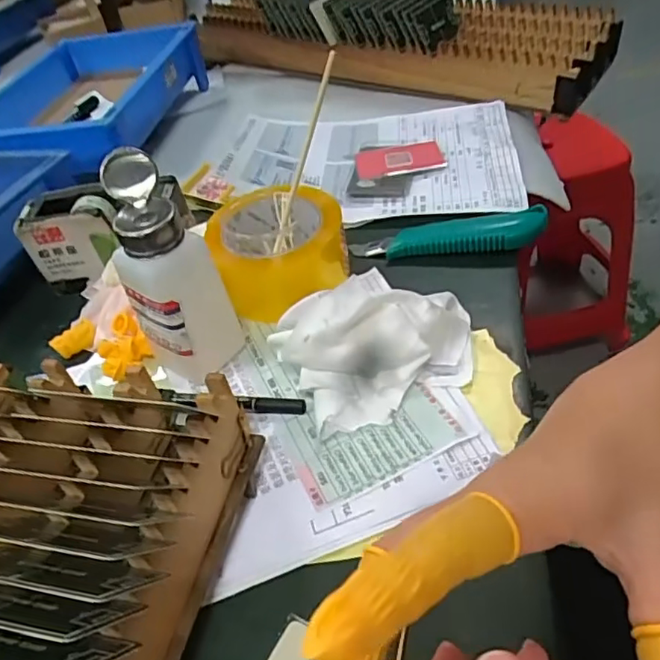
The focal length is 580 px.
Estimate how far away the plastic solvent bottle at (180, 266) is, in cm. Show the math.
Edge pixels: (113, 151), (211, 373)
Physical size ≈ 16.1 cm
Size in pixels = √((211 - 113)² + (373 - 151)²) = 243 px
Distance = focal length · physical size / size in pixels = 580 · 16.1 / 243 = 38.4 cm
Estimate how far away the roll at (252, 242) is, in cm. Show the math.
Edge pixels: (215, 265), (341, 209)
Physical size ≈ 11.1 cm
Size in pixels = √((341 - 215)² + (265 - 209)²) = 138 px
Distance = focal length · physical size / size in pixels = 580 · 11.1 / 138 = 46.7 cm
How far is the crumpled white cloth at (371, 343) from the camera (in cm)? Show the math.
Edge pixels: (299, 387), (463, 306)
Physical size ≈ 12.1 cm
Size in pixels = √((463 - 299)² + (387 - 306)²) = 183 px
Distance = focal length · physical size / size in pixels = 580 · 12.1 / 183 = 38.3 cm
